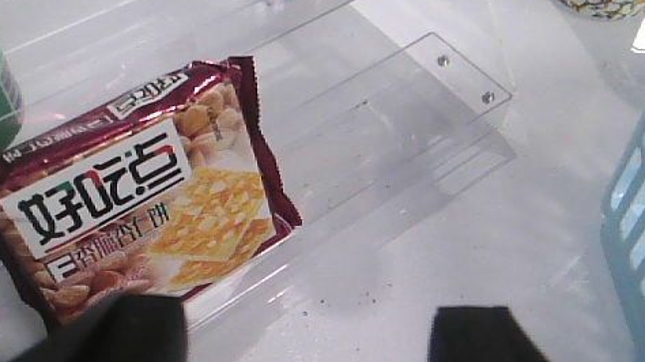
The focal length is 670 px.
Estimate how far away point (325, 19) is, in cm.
53.2
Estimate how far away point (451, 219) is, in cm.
42.5
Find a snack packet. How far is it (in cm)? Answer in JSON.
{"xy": [151, 193], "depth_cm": 31.3}
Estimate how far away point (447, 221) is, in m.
0.424
